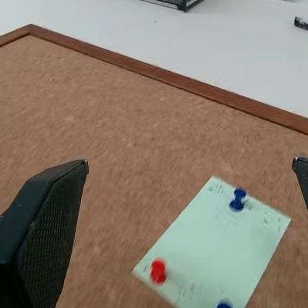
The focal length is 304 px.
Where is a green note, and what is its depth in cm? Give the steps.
Location: (212, 259)
Edge pixels: (168, 228), (259, 280)
Size in pixels = √((259 - 168)² + (280 - 228)²) = 105 px
Actual size ≈ 5.0 cm
Distance from the camera = focal length · actual size / size in pixels = 304 · 5.0 / 105 = 14.5 cm
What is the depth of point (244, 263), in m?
0.148
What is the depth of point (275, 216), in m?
0.168
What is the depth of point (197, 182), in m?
0.184
